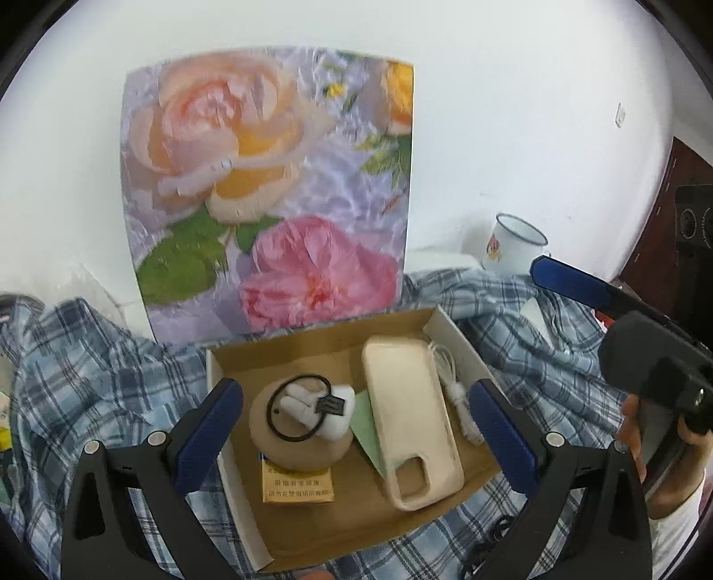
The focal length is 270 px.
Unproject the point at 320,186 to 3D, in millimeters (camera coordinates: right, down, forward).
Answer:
(-35, -110, 245)

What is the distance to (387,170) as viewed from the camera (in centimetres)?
26.2

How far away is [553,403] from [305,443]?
0.932ft

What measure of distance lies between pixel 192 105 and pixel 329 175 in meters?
0.153

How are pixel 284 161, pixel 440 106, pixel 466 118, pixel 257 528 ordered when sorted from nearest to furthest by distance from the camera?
pixel 257 528 → pixel 284 161 → pixel 440 106 → pixel 466 118

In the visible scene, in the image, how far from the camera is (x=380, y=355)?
251 millimetres

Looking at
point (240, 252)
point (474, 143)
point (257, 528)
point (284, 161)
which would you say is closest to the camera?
point (257, 528)

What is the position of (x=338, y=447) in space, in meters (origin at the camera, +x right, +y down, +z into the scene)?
(-0.014, 0.108, 0.181)

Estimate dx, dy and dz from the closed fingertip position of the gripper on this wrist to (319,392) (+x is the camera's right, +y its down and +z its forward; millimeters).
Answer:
(-26, 31, 58)

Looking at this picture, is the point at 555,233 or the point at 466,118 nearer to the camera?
the point at 466,118

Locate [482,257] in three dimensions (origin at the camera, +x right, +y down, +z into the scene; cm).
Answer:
(25.8, -9.0, 51.4)

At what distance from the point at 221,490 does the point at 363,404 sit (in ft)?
0.470

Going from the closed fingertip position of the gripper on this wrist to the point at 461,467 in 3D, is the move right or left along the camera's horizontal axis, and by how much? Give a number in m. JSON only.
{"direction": "right", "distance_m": 0.094}

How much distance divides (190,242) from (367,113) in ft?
0.699

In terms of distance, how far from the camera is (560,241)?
28.49 inches

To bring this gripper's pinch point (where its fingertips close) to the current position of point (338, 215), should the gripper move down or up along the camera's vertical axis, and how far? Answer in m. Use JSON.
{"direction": "up", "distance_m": 0.121}

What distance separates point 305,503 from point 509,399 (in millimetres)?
234

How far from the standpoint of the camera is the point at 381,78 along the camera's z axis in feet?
0.695

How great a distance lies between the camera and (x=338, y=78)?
200 mm

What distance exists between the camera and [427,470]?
0.195 meters

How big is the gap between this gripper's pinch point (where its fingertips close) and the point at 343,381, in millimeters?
131

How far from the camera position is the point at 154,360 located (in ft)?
0.681

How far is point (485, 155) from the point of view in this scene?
1.305 feet

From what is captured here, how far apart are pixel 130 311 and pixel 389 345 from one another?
352 mm

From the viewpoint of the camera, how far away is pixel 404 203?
11.26 inches

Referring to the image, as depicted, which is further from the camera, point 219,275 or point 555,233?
point 555,233

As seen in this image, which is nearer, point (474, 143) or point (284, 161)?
point (284, 161)
